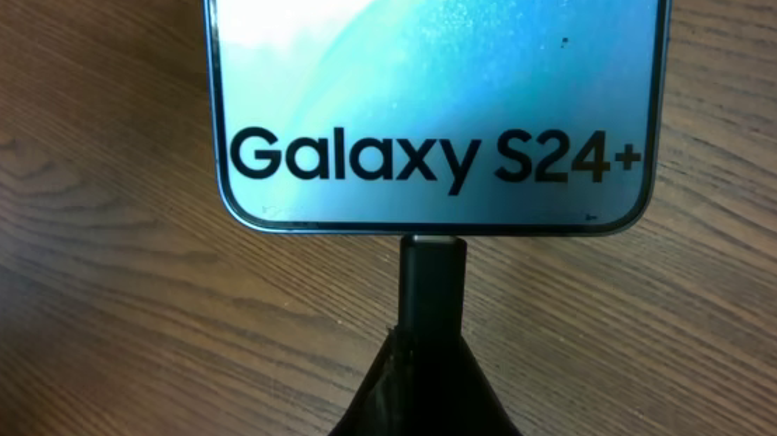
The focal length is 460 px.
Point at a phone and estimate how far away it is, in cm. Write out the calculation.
Position in the image: (436, 67)
Edge pixels: (211, 86), (661, 86)
Size in pixels = 661 − 211 = 450 px
True size ≈ 7.3 cm
Depth = focal length × true size ÷ size in pixels = 460 × 7.3 ÷ 450 = 7.5 cm
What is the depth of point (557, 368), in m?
0.208
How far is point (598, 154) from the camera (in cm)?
7.4
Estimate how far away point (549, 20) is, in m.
0.071
